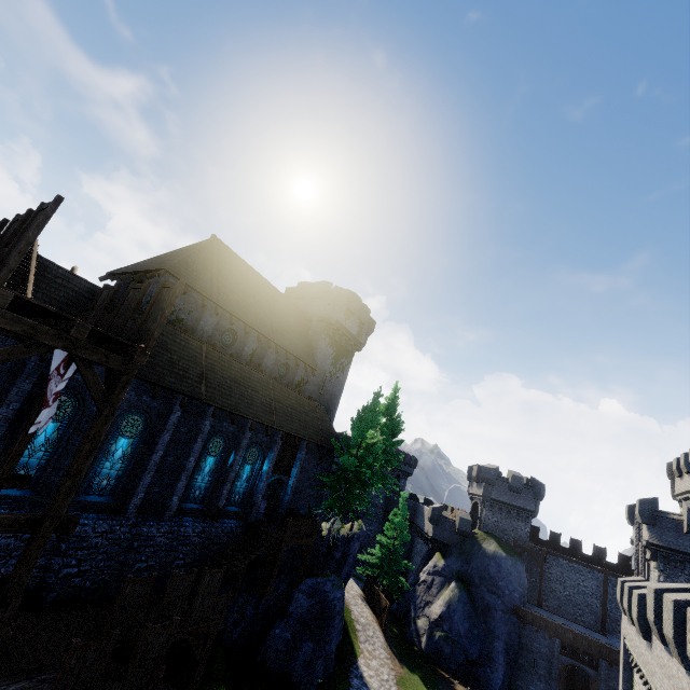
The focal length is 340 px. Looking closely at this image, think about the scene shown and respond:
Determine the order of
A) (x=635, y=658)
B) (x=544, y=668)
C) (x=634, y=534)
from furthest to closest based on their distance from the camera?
(x=634, y=534) → (x=544, y=668) → (x=635, y=658)

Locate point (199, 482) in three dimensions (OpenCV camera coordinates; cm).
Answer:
(-799, 757, 1900)

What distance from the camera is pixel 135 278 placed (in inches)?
794

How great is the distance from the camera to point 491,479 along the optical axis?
125 feet

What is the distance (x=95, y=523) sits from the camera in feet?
47.4

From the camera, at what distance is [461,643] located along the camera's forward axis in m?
29.3

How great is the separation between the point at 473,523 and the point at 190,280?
133 feet

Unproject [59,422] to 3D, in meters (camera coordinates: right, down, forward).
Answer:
(-11.24, 3.04, 13.59)

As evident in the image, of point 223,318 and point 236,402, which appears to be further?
point 223,318

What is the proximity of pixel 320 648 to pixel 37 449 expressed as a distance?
19874mm

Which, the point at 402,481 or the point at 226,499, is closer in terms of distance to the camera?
the point at 226,499

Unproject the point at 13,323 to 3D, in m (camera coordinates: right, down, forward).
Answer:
(-6.75, -0.43, 7.02)

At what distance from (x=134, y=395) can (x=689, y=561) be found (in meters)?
38.8

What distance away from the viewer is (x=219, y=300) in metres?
22.2

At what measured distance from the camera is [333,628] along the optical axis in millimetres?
21828

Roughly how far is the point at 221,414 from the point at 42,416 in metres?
11.0

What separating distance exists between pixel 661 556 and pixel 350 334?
102ft

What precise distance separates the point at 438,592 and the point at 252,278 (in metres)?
34.0

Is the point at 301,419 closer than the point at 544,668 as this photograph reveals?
Yes

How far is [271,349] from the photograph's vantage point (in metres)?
26.5

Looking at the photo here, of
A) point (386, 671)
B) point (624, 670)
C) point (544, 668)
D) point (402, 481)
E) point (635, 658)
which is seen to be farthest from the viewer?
point (402, 481)

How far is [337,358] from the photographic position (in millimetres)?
34312

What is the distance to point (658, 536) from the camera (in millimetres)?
27328
